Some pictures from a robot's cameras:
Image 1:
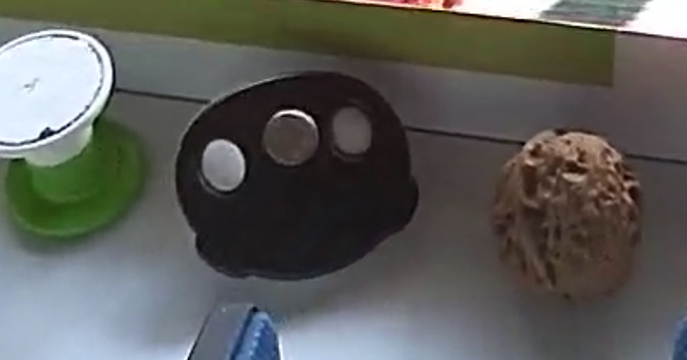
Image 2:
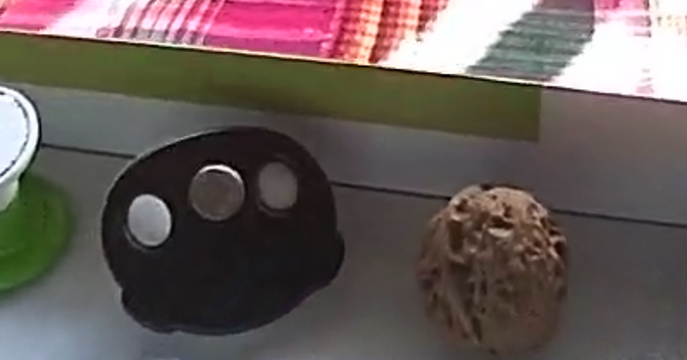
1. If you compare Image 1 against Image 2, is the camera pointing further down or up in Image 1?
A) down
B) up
A
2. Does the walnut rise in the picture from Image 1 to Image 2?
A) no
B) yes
A
